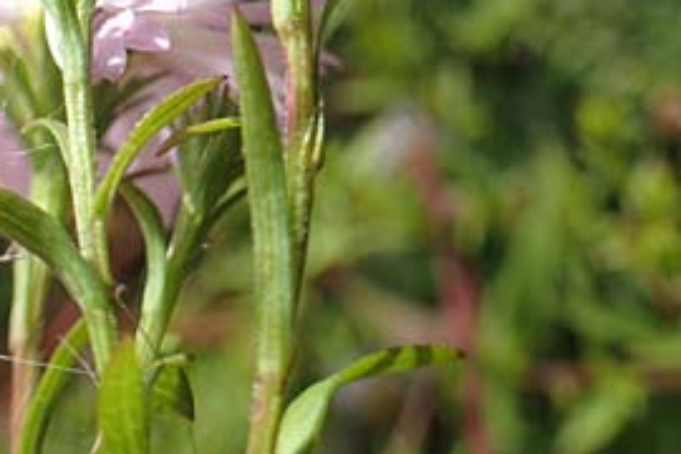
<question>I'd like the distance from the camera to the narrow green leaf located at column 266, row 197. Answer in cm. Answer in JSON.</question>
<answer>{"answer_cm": 14.0}</answer>
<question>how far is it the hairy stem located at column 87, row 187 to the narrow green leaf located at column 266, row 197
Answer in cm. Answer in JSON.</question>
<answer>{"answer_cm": 0.8}</answer>
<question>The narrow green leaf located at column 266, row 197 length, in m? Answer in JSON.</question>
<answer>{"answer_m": 0.016}</answer>
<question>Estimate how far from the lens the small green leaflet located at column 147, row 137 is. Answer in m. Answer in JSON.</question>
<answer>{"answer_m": 0.144}</answer>
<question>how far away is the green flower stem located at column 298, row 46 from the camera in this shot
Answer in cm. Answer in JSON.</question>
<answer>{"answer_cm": 14.5}</answer>
